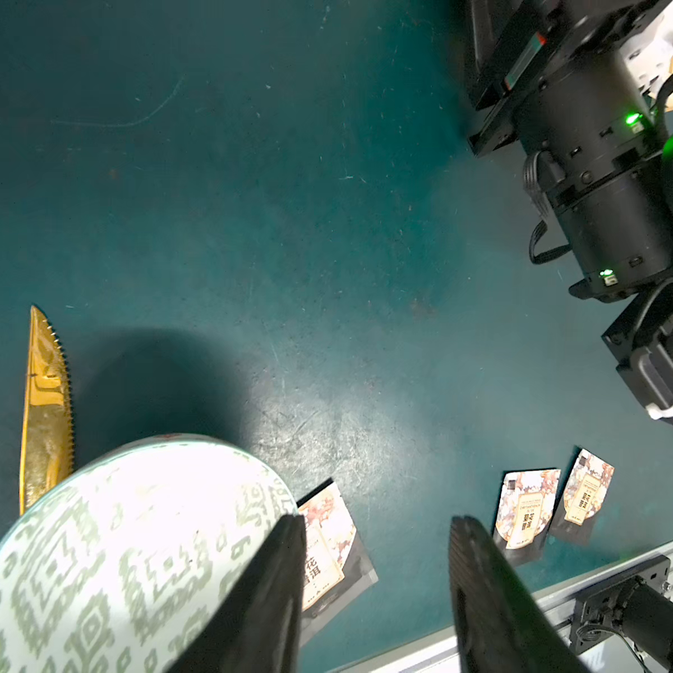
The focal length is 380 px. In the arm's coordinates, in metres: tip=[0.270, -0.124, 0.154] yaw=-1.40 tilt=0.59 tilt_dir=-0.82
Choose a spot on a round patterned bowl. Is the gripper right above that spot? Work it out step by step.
Round patterned bowl: pixel (111, 573)
Going straight down, the gripper lands at: (257, 381)
Offset right in the image ≈ -0.076 m
Offset up in the image ≈ -0.077 m
Image right, in the arm's axes = (cos(yaw), sin(yaw)) = (cos(-1.40), sin(-1.40)) = (0.170, -0.985)
Image up, in the arm's axes = (-sin(yaw), cos(yaw)) = (0.985, 0.170)
Move = offset right * image right + offset up * image up = -0.076 * (0.170, -0.985) + (-0.077) * (0.985, 0.170) = (-0.089, 0.062) m
Goal = tip + move = (0.270, -0.124) + (-0.089, 0.062) = (0.181, -0.062) m
Length of the move = sqrt((-0.089)^2 + 0.062^2) = 0.108 m
Lined up (within 0.02 m)? 0.108 >= 0.02, so no
